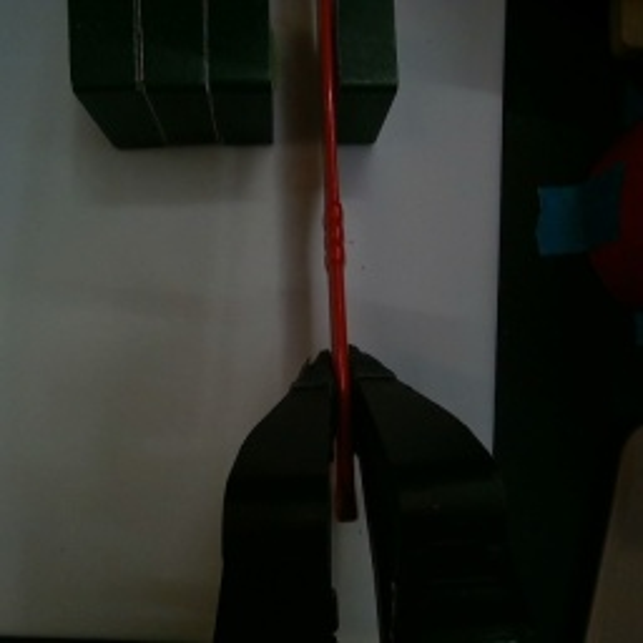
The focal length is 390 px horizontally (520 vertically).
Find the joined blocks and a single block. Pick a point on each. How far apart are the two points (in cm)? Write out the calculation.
Joined blocks: at (172, 64), depth ≈ 13.4 cm
Single block: at (365, 64), depth ≈ 14.8 cm
Difference across the image ≈ 6.8 cm
Depth difference = 14.8 − 13.4 = 1.4 cm
Distance = √(difference across the image² + depth difference²) = √(6.8² + 1.4²) = 6.9 cm
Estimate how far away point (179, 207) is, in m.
0.173
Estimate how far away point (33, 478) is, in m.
0.159
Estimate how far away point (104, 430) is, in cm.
16.3
